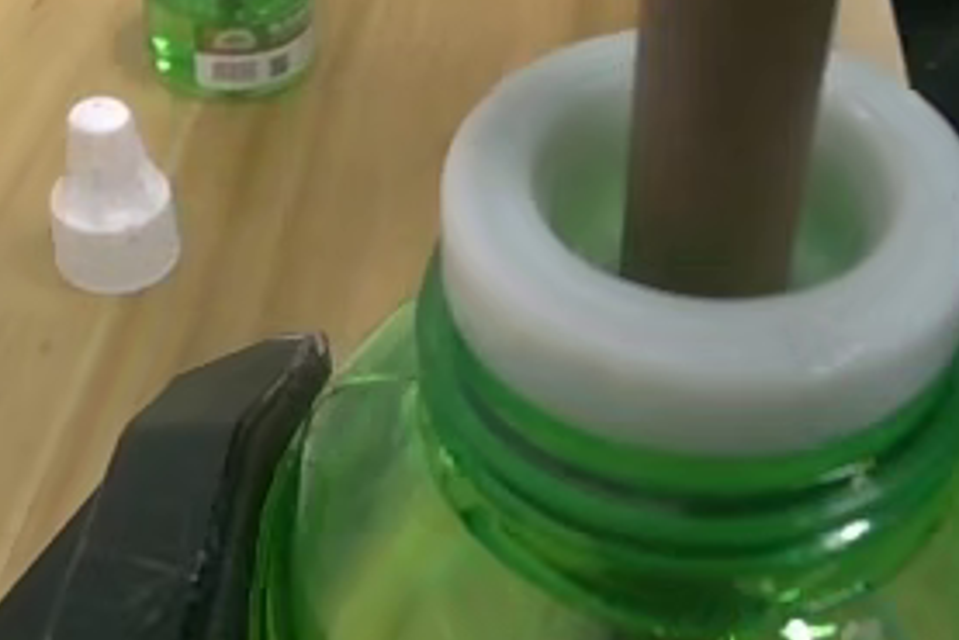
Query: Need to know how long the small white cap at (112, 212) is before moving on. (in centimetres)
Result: 4.1 cm
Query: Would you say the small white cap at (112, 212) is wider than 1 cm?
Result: yes
